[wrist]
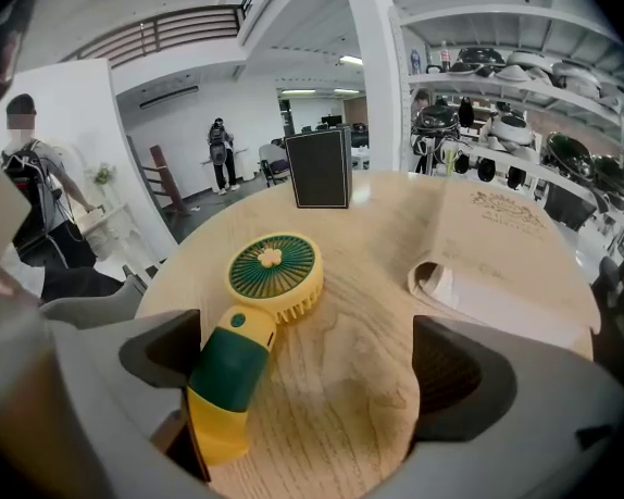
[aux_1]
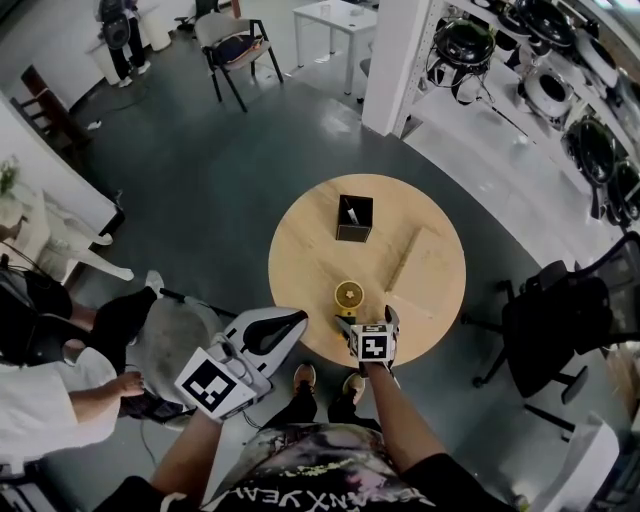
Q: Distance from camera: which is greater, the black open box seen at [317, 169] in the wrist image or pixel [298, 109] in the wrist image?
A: Pixel [298, 109] in the wrist image
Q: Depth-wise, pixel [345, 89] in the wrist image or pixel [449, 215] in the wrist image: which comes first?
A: Pixel [449, 215] in the wrist image
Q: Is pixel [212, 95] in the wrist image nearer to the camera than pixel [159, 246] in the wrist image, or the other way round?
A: Pixel [159, 246] in the wrist image
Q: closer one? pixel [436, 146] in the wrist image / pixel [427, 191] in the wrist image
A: Pixel [427, 191] in the wrist image
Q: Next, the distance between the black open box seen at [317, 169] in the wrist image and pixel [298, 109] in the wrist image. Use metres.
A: 5.702 meters
